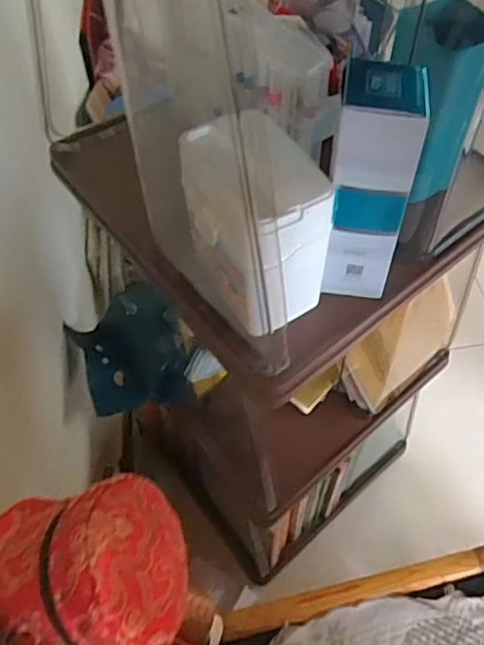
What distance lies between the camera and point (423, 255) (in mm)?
496

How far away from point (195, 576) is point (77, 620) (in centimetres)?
79.7

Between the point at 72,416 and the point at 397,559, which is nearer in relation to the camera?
the point at 72,416

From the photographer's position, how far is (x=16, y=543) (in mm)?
326

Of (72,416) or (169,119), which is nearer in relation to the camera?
(169,119)

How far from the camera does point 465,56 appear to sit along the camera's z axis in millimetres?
411

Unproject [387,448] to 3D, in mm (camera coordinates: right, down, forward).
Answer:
(276, 228, 1103)

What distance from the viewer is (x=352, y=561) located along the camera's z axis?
44.56 inches

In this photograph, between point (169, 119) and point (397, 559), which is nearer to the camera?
point (169, 119)

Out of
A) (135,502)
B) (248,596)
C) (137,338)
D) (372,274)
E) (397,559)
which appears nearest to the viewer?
(135,502)

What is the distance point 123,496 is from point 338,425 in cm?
48.0

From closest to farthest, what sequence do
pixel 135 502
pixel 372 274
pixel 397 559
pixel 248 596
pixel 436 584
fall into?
pixel 135 502, pixel 372 274, pixel 436 584, pixel 248 596, pixel 397 559

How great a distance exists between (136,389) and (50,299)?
153 mm

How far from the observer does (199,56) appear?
52.9 centimetres

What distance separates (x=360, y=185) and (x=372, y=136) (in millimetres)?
41

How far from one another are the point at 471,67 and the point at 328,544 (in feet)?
3.13

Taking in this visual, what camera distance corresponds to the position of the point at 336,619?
0.61 metres

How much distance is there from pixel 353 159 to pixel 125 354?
480mm

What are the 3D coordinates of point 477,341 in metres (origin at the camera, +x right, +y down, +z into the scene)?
(0.524, 0.040, 1.252)

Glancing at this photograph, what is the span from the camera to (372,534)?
1162mm

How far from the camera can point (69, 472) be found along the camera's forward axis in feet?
2.45

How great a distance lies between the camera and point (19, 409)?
72.6 cm

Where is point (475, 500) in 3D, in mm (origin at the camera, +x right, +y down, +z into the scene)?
(473, 350, 1179)
